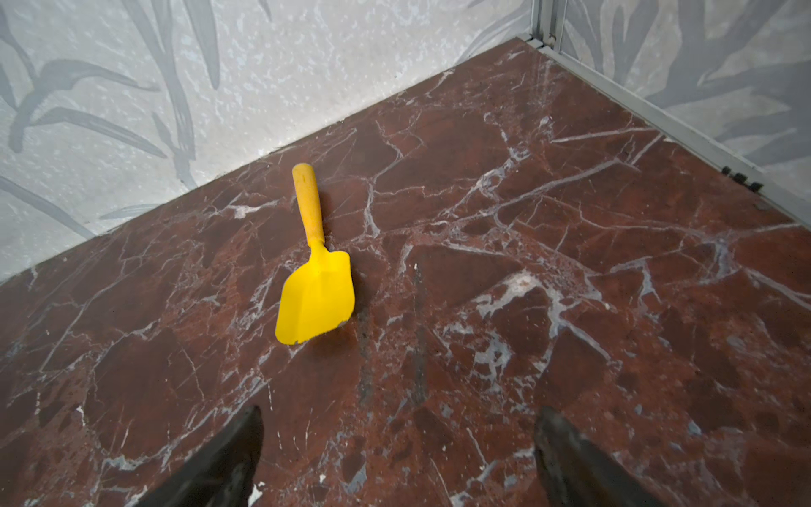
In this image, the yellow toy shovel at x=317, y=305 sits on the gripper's left.
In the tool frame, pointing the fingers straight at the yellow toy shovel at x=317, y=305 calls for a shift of 0.064 m to the left and 0.057 m down.
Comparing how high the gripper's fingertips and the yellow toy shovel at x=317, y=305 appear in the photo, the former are lower.
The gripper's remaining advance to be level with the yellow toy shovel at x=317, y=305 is 0.139 m.
